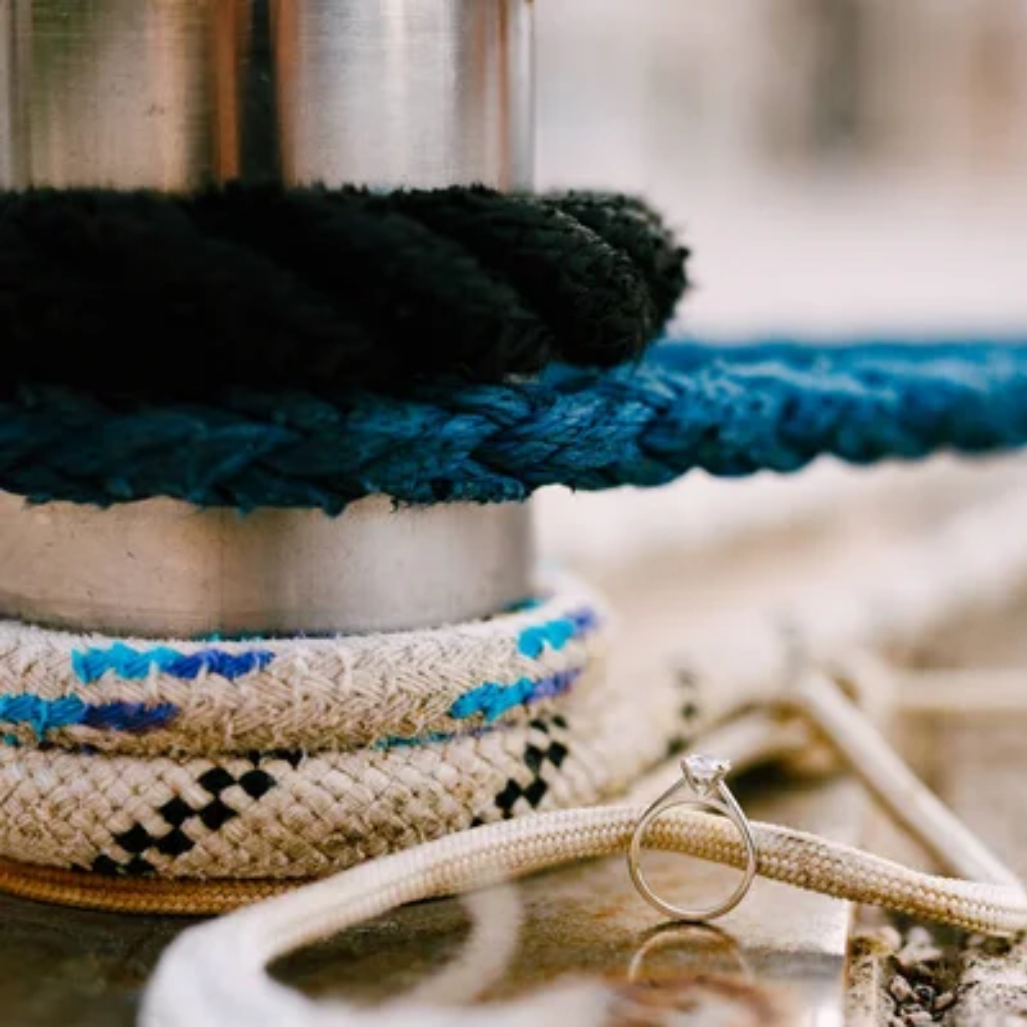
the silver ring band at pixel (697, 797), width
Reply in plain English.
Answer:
I'd say 0.7 inches.
